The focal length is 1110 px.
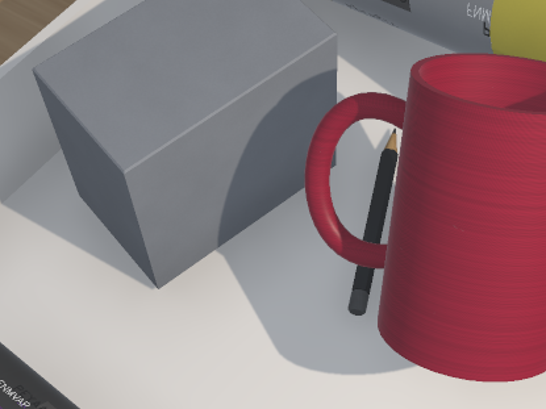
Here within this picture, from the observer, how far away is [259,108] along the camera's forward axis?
0.449 m

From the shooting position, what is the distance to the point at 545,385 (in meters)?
0.472

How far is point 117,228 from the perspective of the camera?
19.46 inches

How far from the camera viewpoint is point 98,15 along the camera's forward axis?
0.512 m

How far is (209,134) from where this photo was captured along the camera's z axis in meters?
0.438

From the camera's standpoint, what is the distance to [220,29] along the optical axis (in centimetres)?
45.1

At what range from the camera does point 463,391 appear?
0.472m

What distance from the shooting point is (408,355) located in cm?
40.9
